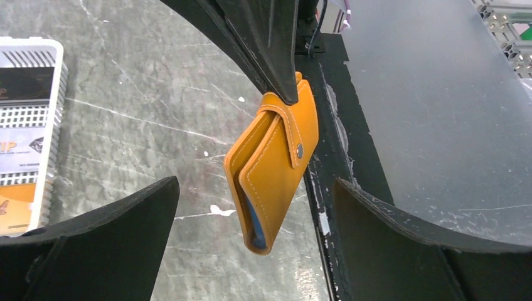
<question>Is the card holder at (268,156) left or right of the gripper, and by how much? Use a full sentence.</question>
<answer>Laterally, the card holder lies away from the gripper tips by 0.3 in right.</answer>
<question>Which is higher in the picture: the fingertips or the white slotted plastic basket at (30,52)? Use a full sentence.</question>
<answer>In the picture, the white slotted plastic basket at (30,52) appears higher than the fingertips.</answer>
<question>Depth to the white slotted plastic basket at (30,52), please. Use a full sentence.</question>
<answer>From the lens, the white slotted plastic basket is about 14.5 in away.</answer>
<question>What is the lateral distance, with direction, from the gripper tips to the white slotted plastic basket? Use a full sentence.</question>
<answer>The off-center distance of the white slotted plastic basket from the gripper centerline is 12.6 in left.</answer>
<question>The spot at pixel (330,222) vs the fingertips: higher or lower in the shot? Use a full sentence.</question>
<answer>In the shot, the spot at pixel (330,222) appears lower than the fingertips.</answer>
